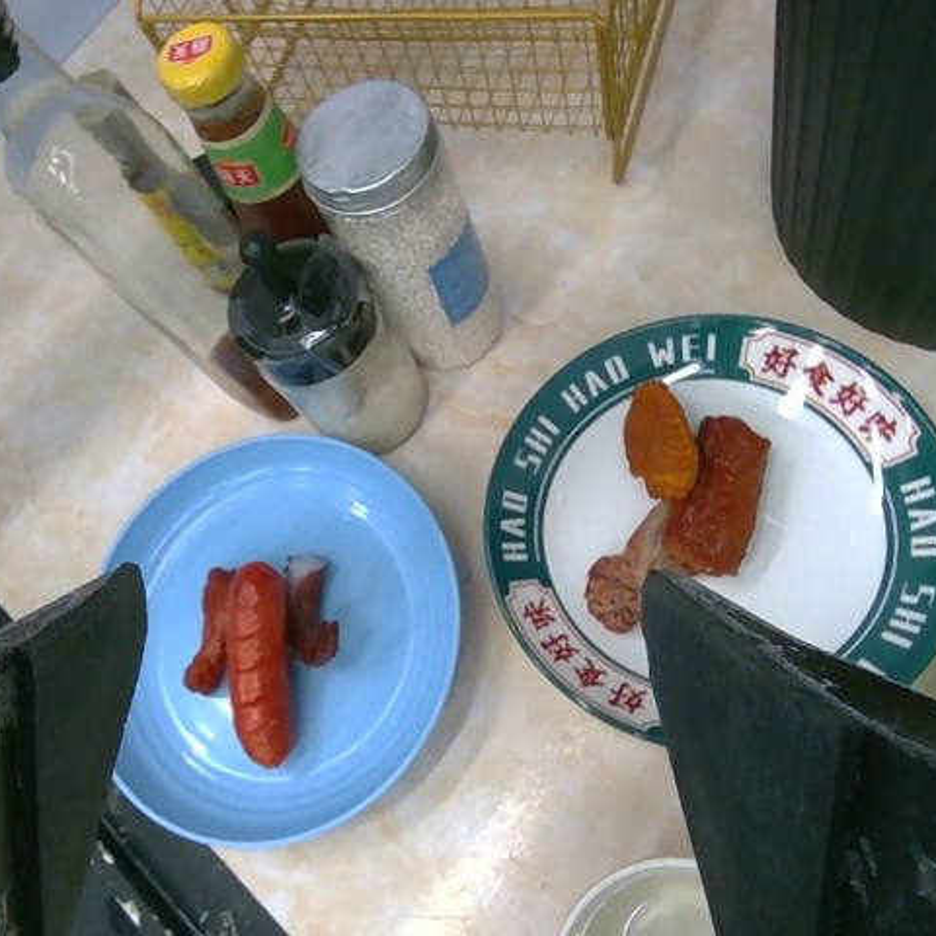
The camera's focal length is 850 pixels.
**Question:** A bar sliding in from the right side of the image would reach which one last, the gold cap at [203, 57] or the silver-lidded jar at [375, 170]?
**Answer:** the gold cap

**Question:** To approach the silver-lidded jar from the side facing the gold cap at [203, 57], do I come in from the right or left, in the camera view?
**Answer:** left

